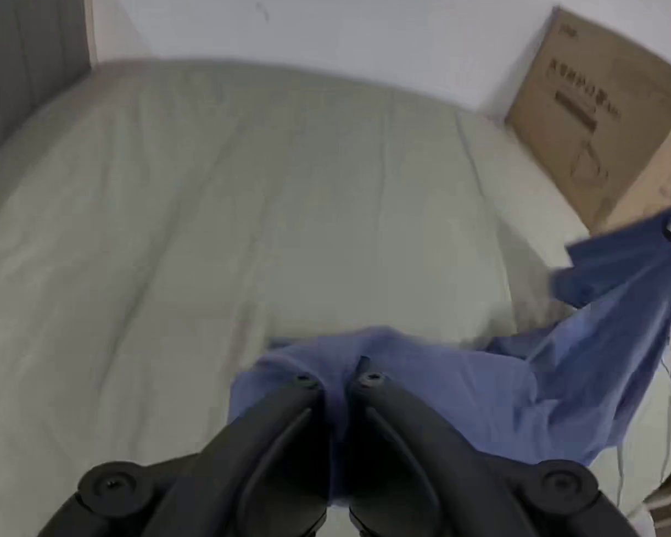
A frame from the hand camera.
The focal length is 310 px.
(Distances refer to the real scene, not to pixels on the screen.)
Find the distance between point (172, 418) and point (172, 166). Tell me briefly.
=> 38 centimetres
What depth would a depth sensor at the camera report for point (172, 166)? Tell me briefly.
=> Around 44 centimetres.
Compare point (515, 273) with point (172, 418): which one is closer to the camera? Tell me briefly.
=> The closer one is point (172, 418).
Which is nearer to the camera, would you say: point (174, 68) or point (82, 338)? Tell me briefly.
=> Closer: point (82, 338)
